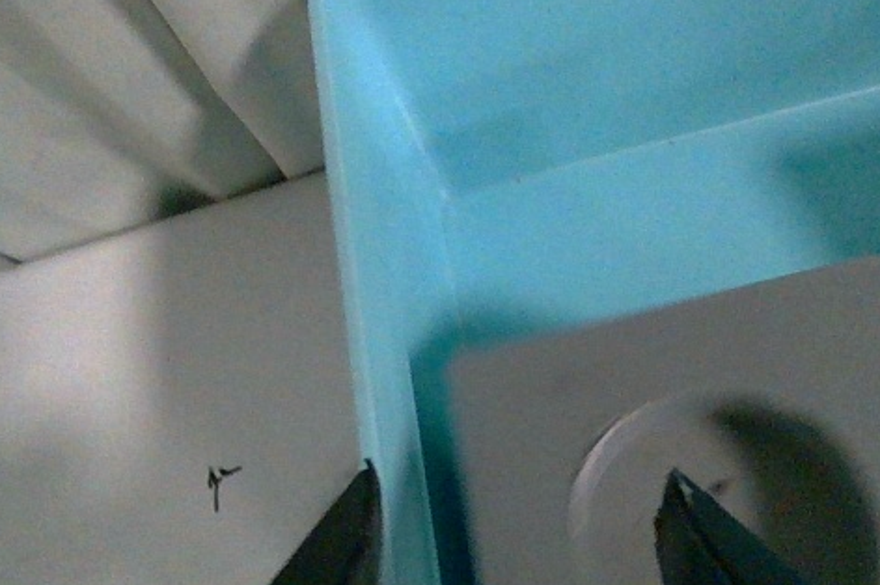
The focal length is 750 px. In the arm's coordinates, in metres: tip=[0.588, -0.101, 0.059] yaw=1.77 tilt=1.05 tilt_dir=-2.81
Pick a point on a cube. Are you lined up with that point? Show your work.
Cube: pixel (774, 423)
Going straight down, the gripper lands at: (530, 544)
Offset right in the picture ~ 0.047 m
Offset up in the picture ~ 0.021 m
Picture right, in the arm's axes = (cos(yaw), sin(yaw)) = (cos(1.77), sin(1.77)) = (-0.198, 0.980)
Picture up, in the arm's axes = (-sin(yaw), cos(yaw)) = (-0.980, -0.198)
Move = offset right * picture right + offset up * picture up = 0.047 * (-0.198, 0.980) + 0.021 * (-0.980, -0.198) = (-0.030, 0.042) m
Target = tip + move = (0.588, -0.101) + (-0.030, 0.042) = (0.558, -0.059) m
Distance to move = sqrt((-0.030)**2 + 0.042**2) = 0.052 m
Lined up (within 0.02 m)? 0.052 >= 0.02, so no
